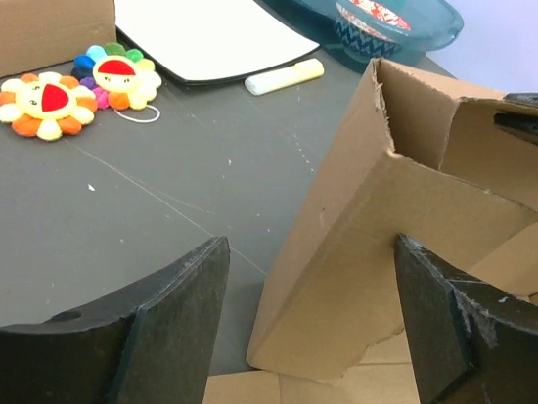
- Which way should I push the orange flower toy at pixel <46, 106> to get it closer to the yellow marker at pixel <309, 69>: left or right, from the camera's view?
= right
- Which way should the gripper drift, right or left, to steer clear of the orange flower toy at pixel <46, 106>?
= right
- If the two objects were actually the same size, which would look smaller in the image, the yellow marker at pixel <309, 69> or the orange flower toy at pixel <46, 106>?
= the yellow marker
